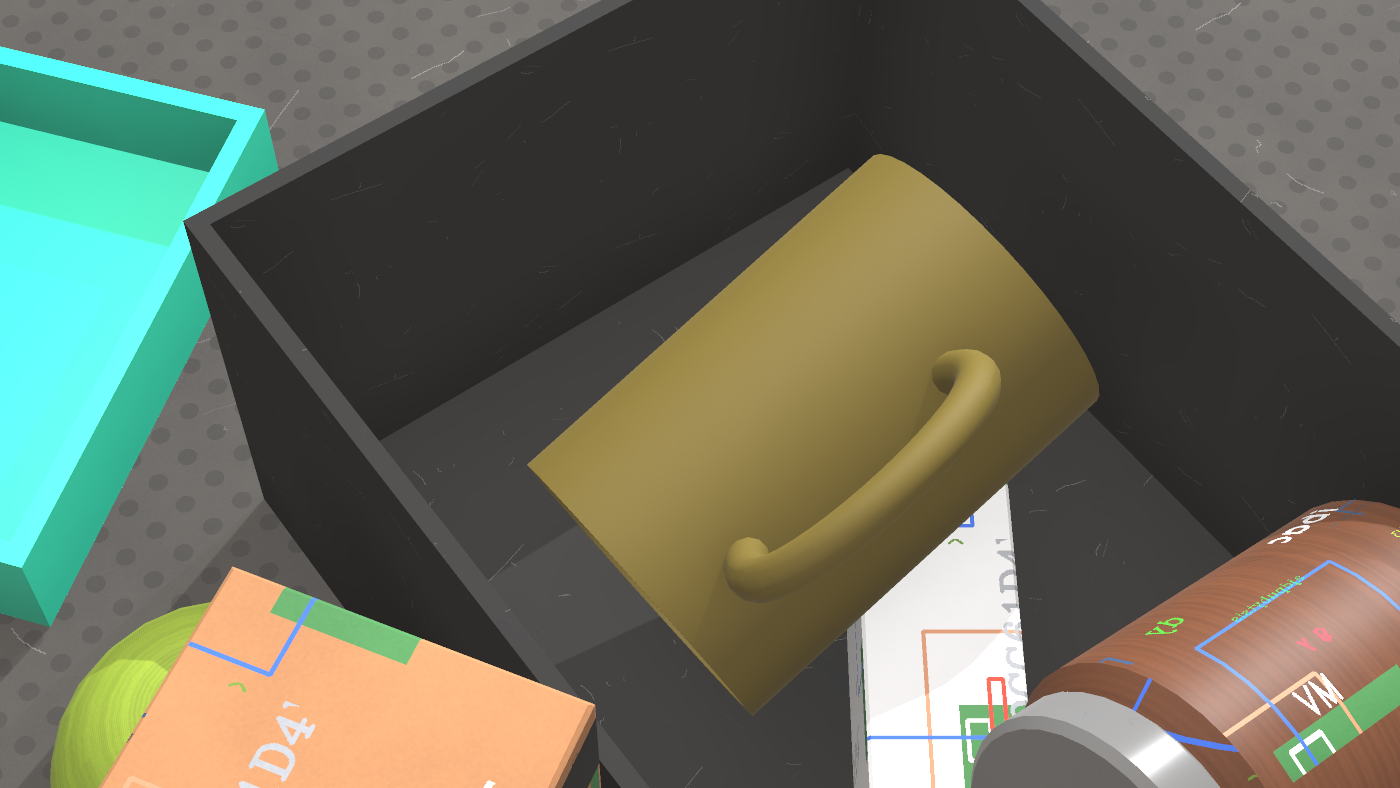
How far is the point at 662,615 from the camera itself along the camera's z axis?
575 millimetres

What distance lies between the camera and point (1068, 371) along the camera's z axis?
1.707ft

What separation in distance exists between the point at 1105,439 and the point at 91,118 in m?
0.305

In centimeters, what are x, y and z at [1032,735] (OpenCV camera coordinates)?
(6.7, 6.9, 46.3)

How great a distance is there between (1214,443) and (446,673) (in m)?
0.286

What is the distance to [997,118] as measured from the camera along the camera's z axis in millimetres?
590

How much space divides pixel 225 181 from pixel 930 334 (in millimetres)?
227

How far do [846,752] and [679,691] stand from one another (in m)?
0.045

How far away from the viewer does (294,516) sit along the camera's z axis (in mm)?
589

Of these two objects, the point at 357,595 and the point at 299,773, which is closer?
the point at 299,773

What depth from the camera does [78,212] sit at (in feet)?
2.179

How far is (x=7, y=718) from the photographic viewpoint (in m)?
0.578

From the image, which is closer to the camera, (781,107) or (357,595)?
(357,595)

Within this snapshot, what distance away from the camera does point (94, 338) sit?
2.098 ft

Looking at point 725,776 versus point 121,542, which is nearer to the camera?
point 725,776

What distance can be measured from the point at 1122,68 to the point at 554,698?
0.408 metres

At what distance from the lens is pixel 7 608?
59.1 centimetres

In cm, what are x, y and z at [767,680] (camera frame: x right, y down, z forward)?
(1.5, 6.5, 52.0)

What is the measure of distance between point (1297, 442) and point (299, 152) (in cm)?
30.4

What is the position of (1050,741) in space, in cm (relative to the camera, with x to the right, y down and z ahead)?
(7.0, 6.9, 45.9)

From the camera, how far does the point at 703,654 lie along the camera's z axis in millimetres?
505

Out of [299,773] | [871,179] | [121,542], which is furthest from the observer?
[121,542]

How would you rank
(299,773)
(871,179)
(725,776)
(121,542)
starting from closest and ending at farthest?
(299,773), (871,179), (725,776), (121,542)
